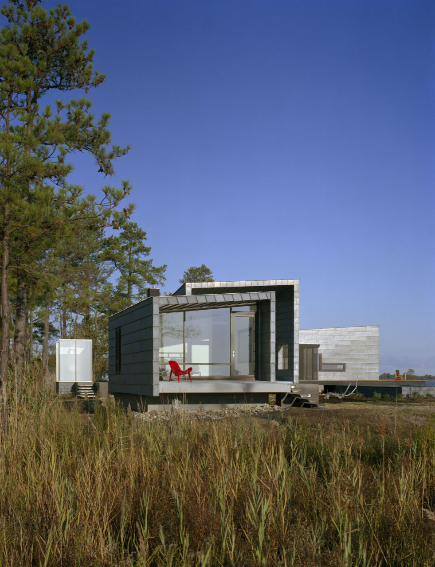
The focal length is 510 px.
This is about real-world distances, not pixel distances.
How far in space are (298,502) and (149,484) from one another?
0.94 m

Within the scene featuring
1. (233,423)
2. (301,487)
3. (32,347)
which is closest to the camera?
(301,487)

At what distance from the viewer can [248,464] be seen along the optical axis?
3.71 metres

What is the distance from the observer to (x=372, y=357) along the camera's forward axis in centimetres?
2303

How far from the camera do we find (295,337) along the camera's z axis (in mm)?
13266

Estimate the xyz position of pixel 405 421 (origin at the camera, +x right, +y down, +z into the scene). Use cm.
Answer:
(262, 192, 708)

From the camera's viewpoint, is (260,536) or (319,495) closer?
(260,536)

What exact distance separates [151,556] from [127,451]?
1.81 metres

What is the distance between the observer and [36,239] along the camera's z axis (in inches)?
409

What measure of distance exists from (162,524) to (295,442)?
1839mm

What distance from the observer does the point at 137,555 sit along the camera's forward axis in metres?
2.41

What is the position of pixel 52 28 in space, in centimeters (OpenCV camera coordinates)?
(-373, -578, 1150)

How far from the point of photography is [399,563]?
2.48 metres

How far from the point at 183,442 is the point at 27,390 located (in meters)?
2.30

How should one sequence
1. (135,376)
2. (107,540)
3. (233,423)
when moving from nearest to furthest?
(107,540)
(233,423)
(135,376)

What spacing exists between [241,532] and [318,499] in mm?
541

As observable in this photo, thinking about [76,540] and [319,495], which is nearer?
[76,540]

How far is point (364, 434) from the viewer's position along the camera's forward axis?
16.6 feet

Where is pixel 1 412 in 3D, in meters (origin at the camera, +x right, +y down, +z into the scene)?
(-2.25, 1.34, 5.29)

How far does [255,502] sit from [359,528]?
55 cm

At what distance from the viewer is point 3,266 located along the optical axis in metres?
9.10

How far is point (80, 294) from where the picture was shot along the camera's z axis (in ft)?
40.5
